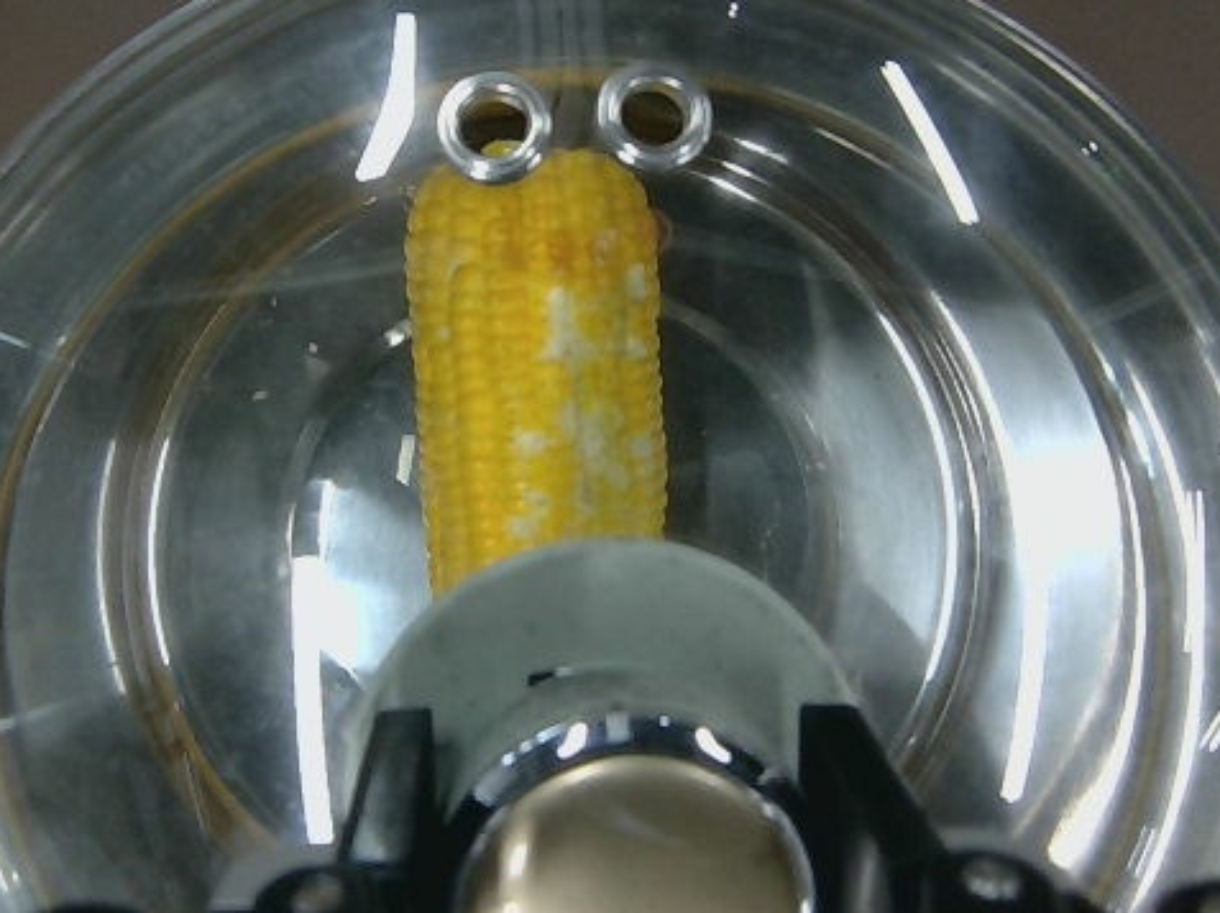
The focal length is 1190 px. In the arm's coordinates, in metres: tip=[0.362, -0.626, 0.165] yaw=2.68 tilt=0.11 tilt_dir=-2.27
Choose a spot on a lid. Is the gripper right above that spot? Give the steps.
Lid: at (991, 405)
Spot straight below the gripper: (614, 770)
Offset right in the picture ≈ 0.077 m
Offset up in the picture ≈ 0.044 m
Picture right, in the arm's axes = (cos(yaw), sin(yaw)) = (cos(2.68), sin(2.68)) = (-0.895, 0.445)
Picture up, in the arm's axes = (-sin(yaw), cos(yaw)) = (-0.445, -0.895)
Move = offset right × picture right + offset up × picture up = 0.077 × (-0.895, 0.445) + 0.044 × (-0.445, -0.895) = (-0.088, -0.005) m
Goal = tip + move = (0.362, -0.626) + (-0.088, -0.005) = (0.274, -0.631) m
Length of the move = √((-0.088)² + (-0.005)²) = 0.088 m
Lined up (within 0.02 m)? 0.088 ≥ 0.02, so no
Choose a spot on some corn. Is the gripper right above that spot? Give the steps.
Corn: at (535, 267)
Spot straight below the gripper: (614, 770)
Offset right in the picture ≈ -0.007 m
Offset up in the picture ≈ 0.072 m
Picture right, in the arm's axes = (cos(yaw), sin(yaw)) = (cos(2.68), sin(2.68)) = (-0.895, 0.445)
Picture up, in the arm's axes = (-sin(yaw), cos(yaw)) = (-0.445, -0.895)
Move = offset right × picture right + offset up × picture up = -0.007 × (-0.895, 0.445) + 0.072 × (-0.445, -0.895) = (-0.026, -0.068) m
Goal = tip + move = (0.362, -0.626) + (-0.026, -0.068) = (0.336, -0.694) m
Length of the move = √((-0.026)² + (-0.068)²) = 0.073 m
Lined up (within 0.02 m)? 0.073 ≥ 0.02, so no
